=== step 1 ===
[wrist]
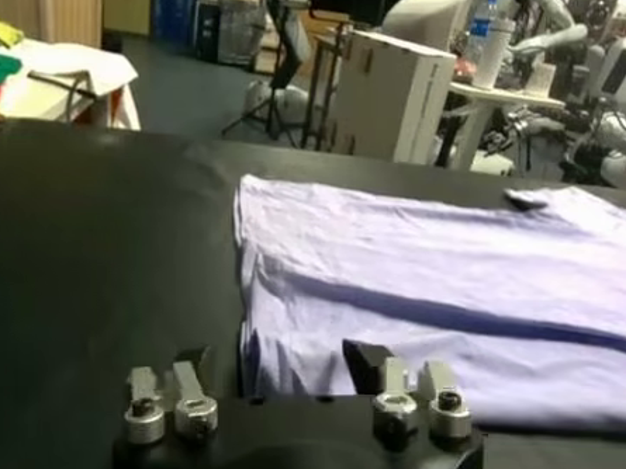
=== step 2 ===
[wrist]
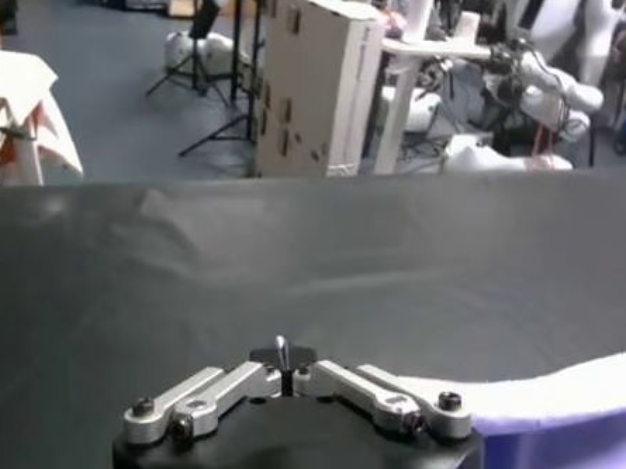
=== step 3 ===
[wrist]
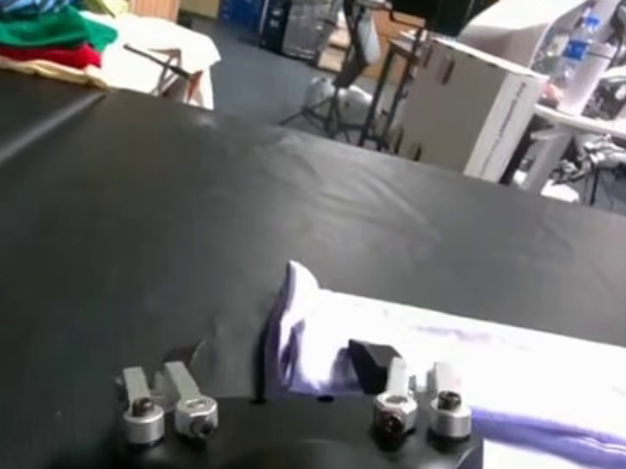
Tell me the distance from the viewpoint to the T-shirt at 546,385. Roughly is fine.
10 inches

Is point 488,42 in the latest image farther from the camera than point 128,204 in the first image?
yes

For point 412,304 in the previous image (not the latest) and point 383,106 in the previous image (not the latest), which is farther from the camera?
point 383,106 in the previous image (not the latest)

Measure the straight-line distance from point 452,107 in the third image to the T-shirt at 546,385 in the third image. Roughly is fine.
55 inches

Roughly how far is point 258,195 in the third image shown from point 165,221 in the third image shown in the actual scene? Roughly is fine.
4 inches

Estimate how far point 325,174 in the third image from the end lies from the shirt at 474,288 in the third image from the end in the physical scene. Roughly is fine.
9 inches

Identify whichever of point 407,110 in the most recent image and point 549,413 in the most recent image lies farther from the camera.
point 407,110 in the most recent image

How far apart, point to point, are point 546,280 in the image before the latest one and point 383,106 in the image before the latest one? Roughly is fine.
102 inches

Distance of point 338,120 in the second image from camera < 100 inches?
yes

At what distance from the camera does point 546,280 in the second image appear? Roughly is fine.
19 inches

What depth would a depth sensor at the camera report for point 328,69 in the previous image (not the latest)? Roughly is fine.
53 inches

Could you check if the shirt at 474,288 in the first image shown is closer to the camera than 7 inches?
no

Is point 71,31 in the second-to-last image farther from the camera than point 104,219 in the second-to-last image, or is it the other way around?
point 71,31 in the second-to-last image

